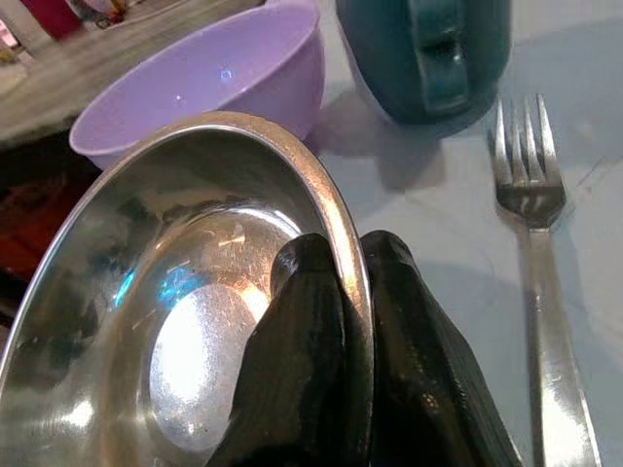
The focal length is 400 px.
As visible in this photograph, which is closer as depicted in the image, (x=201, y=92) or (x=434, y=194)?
(x=434, y=194)

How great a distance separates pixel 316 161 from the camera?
93 mm

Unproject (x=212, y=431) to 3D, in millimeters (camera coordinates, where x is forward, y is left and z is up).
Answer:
(126, 32, -64)

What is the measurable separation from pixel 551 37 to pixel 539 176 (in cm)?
11.8

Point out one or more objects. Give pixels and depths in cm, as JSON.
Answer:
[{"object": "fork", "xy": [536, 242], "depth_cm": 13.7}, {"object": "steel bowl", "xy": [146, 322], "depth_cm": 15.6}]

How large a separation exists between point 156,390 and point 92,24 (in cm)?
102.8

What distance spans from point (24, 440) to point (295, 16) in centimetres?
21.6

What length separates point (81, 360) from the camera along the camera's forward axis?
153 mm

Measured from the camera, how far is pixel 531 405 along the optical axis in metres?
0.106

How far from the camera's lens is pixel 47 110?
542mm

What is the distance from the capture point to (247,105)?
5.50 inches

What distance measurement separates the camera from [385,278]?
7.2 centimetres

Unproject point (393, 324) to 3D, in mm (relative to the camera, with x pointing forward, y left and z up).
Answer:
(64, -13, -15)

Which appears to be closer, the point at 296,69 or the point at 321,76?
the point at 296,69

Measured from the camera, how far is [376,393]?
6.2cm

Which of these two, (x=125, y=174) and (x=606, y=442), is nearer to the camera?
(x=606, y=442)

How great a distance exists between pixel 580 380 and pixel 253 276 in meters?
0.100

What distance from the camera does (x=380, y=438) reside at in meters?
0.062
